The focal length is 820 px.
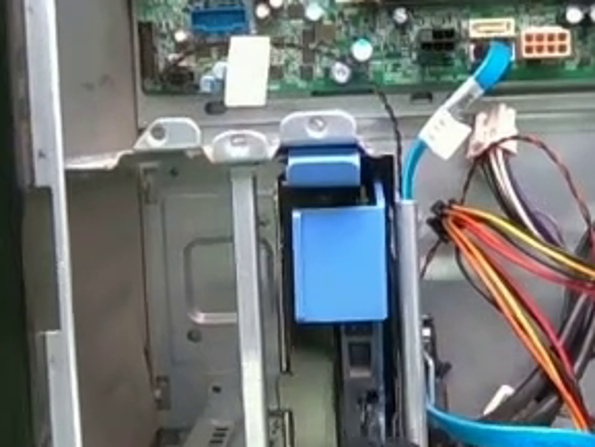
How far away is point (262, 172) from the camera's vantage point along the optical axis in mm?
192

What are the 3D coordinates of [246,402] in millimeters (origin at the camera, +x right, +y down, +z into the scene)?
(-12, 42, 195)

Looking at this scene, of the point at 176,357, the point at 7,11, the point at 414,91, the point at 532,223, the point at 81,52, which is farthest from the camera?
the point at 176,357

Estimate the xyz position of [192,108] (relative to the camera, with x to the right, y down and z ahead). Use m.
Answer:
(-0.042, -0.047, 0.331)

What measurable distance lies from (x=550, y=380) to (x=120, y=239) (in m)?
0.162

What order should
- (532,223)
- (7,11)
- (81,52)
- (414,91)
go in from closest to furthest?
(7,11) → (81,52) → (532,223) → (414,91)

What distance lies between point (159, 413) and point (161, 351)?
25mm

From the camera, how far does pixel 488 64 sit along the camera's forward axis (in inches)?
10.53

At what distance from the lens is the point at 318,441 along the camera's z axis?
0.196 meters

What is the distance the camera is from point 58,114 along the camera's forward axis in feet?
0.581

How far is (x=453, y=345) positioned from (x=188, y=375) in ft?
0.370

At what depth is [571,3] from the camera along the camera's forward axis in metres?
0.306

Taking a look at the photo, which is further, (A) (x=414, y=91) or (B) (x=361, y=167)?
(A) (x=414, y=91)

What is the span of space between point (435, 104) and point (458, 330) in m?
0.095

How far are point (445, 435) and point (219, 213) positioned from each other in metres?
0.138

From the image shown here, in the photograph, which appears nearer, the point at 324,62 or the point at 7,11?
the point at 7,11

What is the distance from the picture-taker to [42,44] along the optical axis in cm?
17.5

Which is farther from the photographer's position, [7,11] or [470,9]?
[470,9]

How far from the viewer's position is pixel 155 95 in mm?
331

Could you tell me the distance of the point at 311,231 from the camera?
0.186 meters

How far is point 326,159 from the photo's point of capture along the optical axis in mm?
178

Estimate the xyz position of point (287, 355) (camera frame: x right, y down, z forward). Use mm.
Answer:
(-2, 31, 194)

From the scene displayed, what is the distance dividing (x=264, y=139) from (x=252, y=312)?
0.133ft
